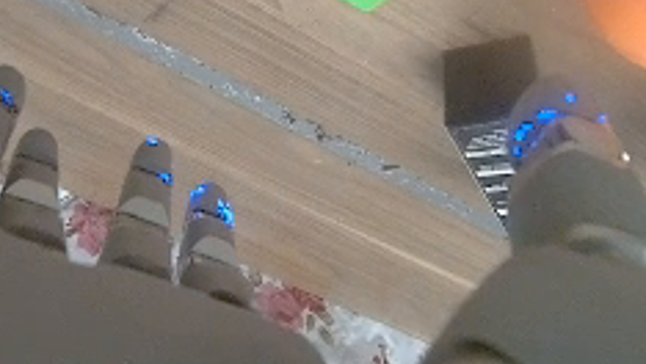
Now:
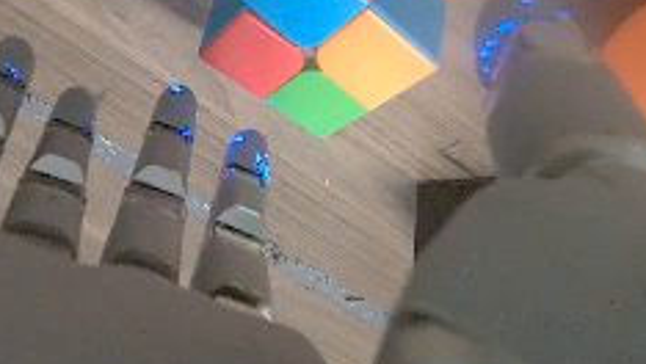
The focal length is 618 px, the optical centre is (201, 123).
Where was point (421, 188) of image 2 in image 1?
[447, 56]
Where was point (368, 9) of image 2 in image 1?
out of view
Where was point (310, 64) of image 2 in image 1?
out of view
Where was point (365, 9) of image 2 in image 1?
out of view
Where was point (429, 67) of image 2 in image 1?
out of view
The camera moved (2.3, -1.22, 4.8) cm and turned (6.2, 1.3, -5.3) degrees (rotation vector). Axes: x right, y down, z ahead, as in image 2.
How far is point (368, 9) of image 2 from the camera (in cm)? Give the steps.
Same point in image 1: out of view, so can't triangulate
Depth ≈ 14.8 cm
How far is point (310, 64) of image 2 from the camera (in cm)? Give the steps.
Same point in image 1: out of view, so can't triangulate
Depth ≈ 16.7 cm
